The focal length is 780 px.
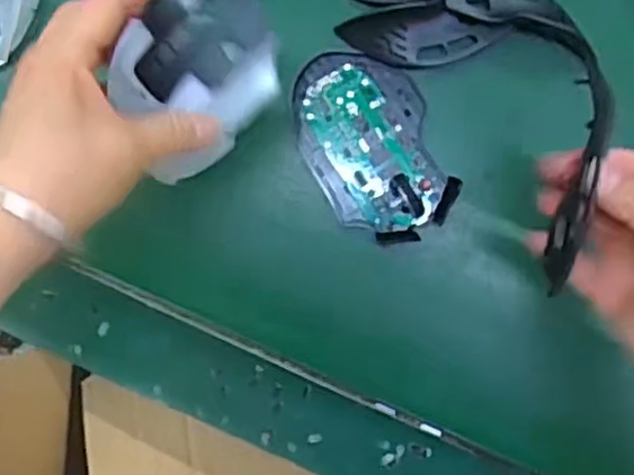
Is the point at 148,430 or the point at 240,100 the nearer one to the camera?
the point at 240,100

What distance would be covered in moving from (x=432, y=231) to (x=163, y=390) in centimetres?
18.4

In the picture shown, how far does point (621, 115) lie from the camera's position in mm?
467

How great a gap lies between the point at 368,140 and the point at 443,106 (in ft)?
0.16

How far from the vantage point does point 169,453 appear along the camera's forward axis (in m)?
0.49

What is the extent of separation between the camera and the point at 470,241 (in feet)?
1.48

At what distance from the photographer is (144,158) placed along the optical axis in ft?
1.07

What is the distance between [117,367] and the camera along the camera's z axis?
464 millimetres

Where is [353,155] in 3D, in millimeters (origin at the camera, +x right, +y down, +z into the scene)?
(21, -47, 449)

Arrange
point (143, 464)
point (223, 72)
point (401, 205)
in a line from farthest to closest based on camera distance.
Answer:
point (143, 464), point (401, 205), point (223, 72)

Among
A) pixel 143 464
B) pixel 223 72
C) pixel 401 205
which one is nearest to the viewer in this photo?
pixel 223 72

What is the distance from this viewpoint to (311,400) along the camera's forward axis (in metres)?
0.46

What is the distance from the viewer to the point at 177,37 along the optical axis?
13.92 inches

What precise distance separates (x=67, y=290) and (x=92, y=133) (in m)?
0.17

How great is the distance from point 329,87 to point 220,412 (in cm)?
19.9

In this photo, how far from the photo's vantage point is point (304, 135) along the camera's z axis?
1.487 feet

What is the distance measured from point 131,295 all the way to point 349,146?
6.04 inches

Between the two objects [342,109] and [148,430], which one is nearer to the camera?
[342,109]

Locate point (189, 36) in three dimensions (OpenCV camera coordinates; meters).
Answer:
(-0.057, -0.090, 0.353)

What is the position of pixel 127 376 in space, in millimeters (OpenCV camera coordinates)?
(-112, 82, 465)

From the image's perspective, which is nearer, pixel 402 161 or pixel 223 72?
pixel 223 72

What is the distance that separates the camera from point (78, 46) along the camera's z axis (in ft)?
1.05

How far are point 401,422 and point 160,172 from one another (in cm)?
20.1
